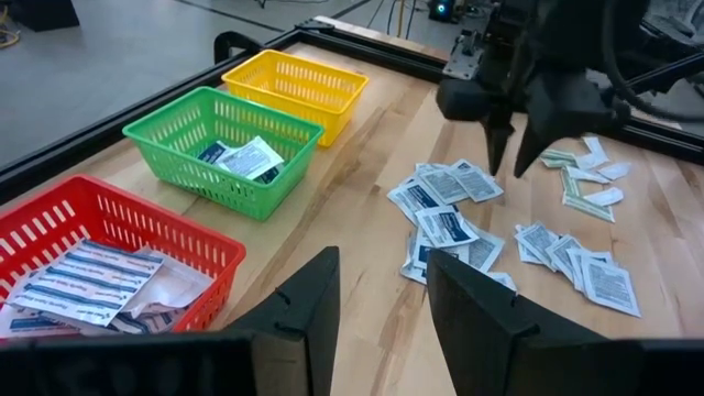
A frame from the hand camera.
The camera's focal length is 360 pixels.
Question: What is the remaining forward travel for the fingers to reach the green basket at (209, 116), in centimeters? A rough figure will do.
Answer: Around 31 centimeters forward.

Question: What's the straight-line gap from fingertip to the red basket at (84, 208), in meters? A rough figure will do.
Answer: 0.27 meters in a straight line.

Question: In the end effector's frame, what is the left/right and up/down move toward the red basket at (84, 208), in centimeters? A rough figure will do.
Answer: To center the red basket at (84, 208) on the tool axis, the gripper moves 22 centimeters to the left and 4 centimeters down.

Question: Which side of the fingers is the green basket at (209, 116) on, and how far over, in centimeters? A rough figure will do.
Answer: For the green basket at (209, 116): 17 centimeters to the left.

